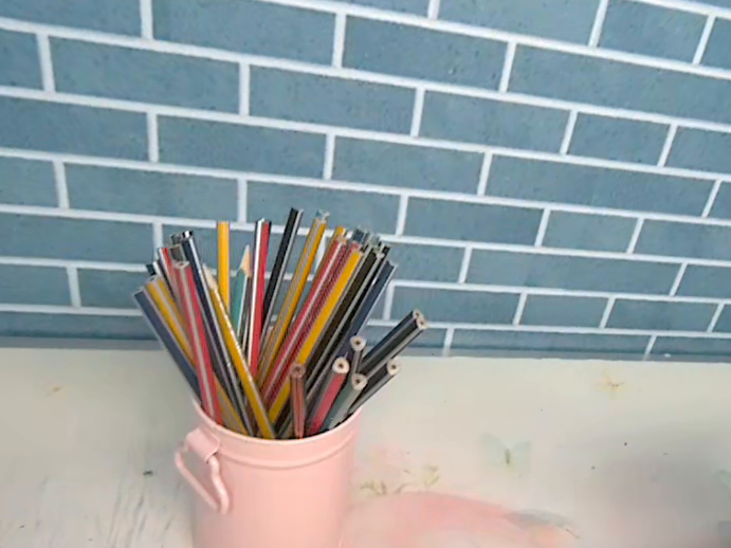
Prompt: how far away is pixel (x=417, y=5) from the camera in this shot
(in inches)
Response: approximately 20.4 inches

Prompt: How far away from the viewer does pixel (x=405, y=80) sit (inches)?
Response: approximately 21.4 inches

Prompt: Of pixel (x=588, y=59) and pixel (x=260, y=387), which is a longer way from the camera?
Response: pixel (x=588, y=59)

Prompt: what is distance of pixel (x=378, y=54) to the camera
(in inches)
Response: approximately 21.0 inches

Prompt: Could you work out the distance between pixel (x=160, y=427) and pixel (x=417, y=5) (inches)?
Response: approximately 13.1 inches

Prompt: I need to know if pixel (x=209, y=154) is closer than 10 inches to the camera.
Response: no

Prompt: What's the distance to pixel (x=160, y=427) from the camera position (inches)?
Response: approximately 20.9 inches

